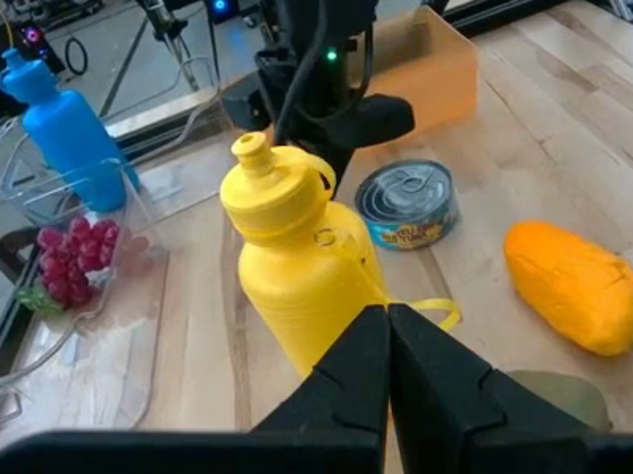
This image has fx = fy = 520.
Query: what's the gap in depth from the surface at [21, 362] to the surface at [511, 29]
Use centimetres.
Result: Roughly 16.6cm farther from the camera.
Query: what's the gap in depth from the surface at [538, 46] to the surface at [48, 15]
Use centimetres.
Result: Roughly 444.8cm farther from the camera.
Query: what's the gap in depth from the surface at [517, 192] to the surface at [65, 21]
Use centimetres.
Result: Roughly 480.0cm farther from the camera.
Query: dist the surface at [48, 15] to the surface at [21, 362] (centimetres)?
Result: Looks like 559.2cm.
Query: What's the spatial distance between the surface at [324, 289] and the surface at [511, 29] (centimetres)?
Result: Straight line: 57.0cm.
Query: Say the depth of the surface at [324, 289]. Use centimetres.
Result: Estimated at 24.8cm.
